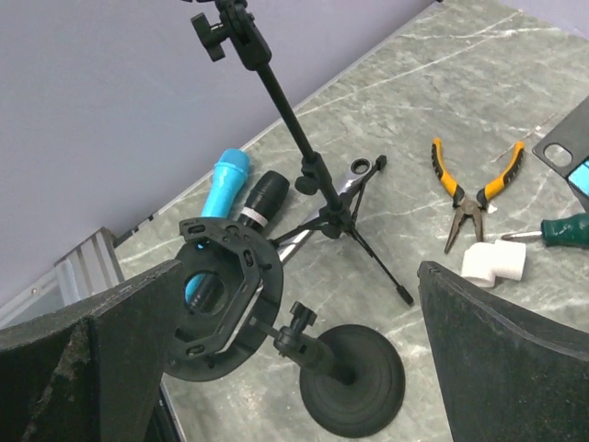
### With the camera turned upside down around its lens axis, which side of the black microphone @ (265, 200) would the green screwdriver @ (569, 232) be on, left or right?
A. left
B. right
A

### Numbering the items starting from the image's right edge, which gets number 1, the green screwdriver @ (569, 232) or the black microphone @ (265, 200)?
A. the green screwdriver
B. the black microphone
A

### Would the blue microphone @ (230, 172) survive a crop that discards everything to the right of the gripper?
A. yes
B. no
A

